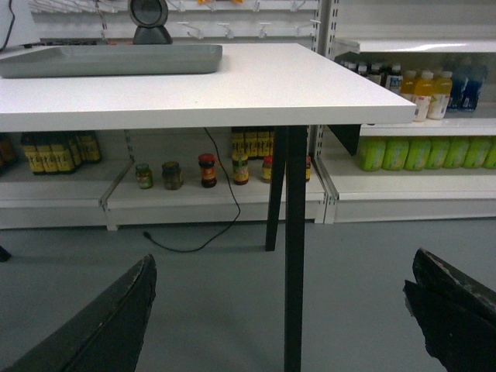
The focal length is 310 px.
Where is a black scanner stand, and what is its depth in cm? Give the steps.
Location: (151, 19)
Edges: (135, 23), (167, 19)
Apparent size = √((167 - 135)² + (23 - 19)²) = 32 px
Real size ≈ 7.8 cm
Distance from the camera = focal length × real size / apparent size = 310 × 7.8 / 32 = 75.6 cm
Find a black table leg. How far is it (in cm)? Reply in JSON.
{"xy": [294, 248], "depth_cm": 65.8}
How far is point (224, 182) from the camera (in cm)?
139.0
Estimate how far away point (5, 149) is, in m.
1.506
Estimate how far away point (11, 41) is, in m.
0.792
